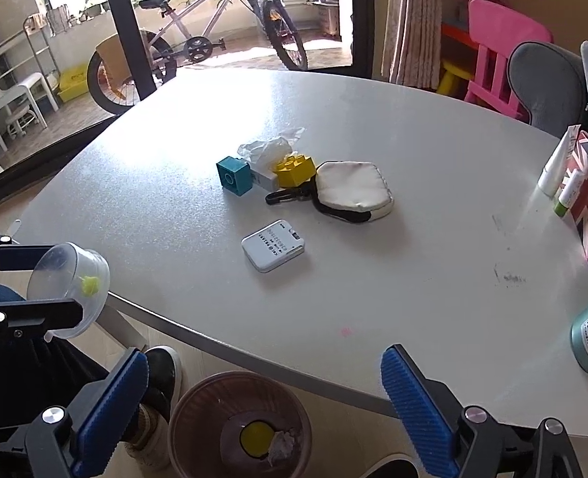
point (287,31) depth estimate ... 149 centimeters
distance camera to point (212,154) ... 39 centimeters
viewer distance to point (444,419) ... 7 centimeters
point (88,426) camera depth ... 6 centimeters
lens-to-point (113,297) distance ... 26 centimeters
